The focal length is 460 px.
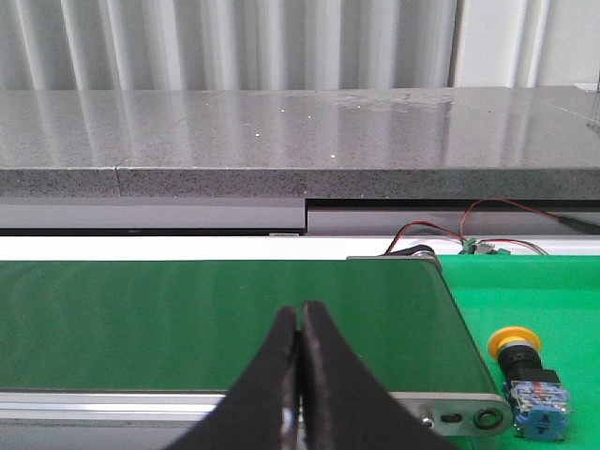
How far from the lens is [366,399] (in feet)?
0.24

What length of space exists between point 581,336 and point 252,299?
0.29 meters

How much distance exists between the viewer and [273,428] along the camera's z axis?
0.06 meters

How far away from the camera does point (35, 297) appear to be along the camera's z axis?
350 millimetres

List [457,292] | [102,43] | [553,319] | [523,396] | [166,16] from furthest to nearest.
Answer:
[102,43]
[166,16]
[457,292]
[553,319]
[523,396]

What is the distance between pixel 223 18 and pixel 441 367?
0.88m

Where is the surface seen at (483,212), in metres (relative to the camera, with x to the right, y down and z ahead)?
(0.227, -0.002, 0.566)

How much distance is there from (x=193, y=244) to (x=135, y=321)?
249 mm

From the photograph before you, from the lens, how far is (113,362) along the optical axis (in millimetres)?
285

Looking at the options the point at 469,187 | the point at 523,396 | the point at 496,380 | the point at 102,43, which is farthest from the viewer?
the point at 102,43

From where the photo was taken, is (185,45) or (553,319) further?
(185,45)

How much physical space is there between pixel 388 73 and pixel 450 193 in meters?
0.55

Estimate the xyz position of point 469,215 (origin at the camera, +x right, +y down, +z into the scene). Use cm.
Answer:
(21.1, 0.1, 56.7)

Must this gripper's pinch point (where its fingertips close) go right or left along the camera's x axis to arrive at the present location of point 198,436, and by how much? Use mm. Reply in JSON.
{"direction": "left", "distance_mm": 16}

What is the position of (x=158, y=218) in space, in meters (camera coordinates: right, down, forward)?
(-0.176, 0.006, 0.590)

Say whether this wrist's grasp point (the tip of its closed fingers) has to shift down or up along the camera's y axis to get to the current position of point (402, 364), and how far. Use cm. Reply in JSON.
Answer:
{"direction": "down", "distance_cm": 5.8}

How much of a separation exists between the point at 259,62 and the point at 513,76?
54.6 cm

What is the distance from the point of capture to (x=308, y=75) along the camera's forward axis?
3.294ft

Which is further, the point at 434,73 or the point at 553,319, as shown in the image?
the point at 434,73

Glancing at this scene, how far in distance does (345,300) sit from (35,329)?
21.5cm

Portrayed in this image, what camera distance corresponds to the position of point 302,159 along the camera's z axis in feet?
1.86

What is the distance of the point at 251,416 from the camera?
0.07 metres

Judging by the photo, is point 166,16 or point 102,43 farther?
point 102,43

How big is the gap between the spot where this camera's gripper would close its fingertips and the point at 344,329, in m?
0.20

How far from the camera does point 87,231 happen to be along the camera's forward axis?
1.976 feet

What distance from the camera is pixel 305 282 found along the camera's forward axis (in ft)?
1.19

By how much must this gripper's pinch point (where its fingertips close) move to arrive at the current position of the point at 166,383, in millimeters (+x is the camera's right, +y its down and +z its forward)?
(-78, 66, 152)
